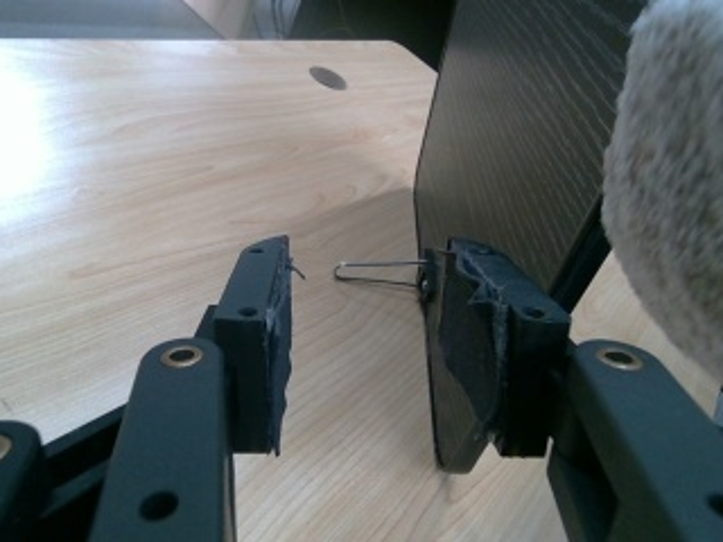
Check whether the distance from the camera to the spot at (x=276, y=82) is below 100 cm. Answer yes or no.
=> yes
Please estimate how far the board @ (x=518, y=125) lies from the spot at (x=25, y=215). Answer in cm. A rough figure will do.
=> Just about 28 cm.
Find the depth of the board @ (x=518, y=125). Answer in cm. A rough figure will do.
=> Looks like 24 cm.
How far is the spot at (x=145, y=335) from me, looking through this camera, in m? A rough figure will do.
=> It's 0.26 m away.
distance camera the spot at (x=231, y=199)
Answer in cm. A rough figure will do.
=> The camera is 36 cm from the spot at (x=231, y=199).
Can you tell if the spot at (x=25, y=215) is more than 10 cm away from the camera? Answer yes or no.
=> yes
